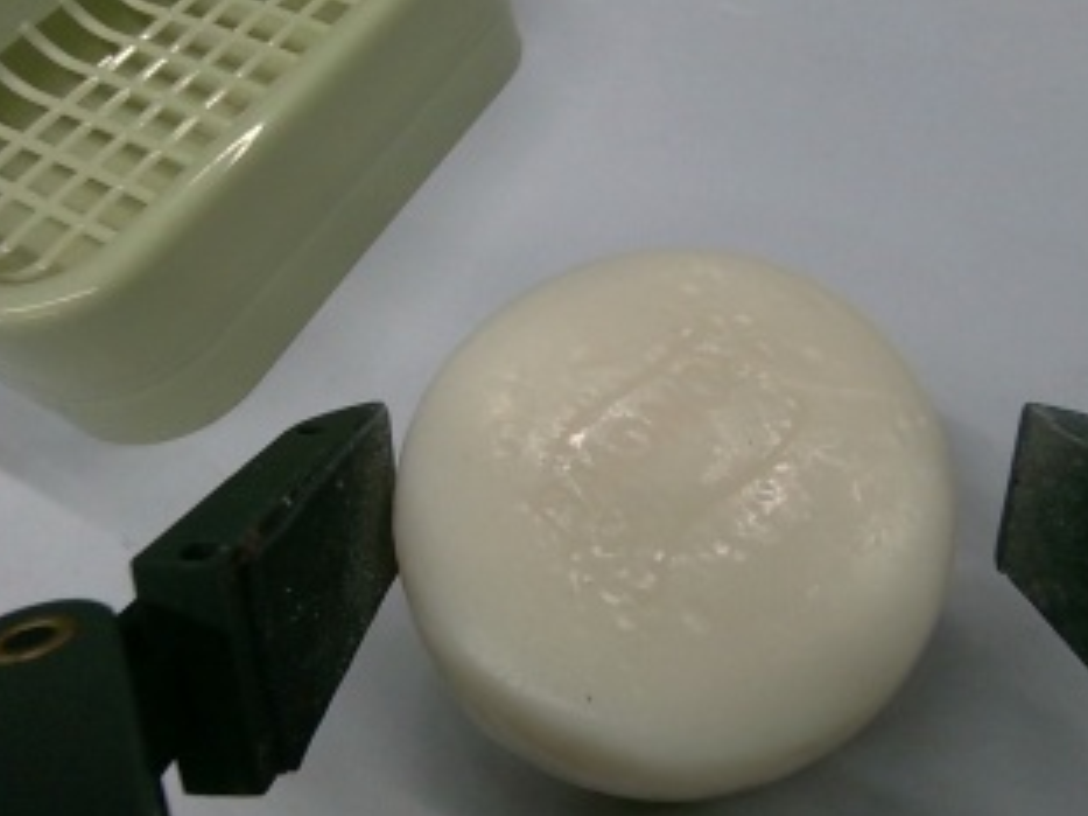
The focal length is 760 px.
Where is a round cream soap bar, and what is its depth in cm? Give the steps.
Pixel: (673, 523)
Endpoints: (397, 527), (953, 527)
Size in the image = 953 − 397 = 556 px
Actual size ≈ 6.2 cm
Distance = focal length × actual size / size in the image = 760 × 6.2 / 556 = 8.5 cm
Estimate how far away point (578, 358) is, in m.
0.09
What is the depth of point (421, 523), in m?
0.09
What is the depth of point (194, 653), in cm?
6.2
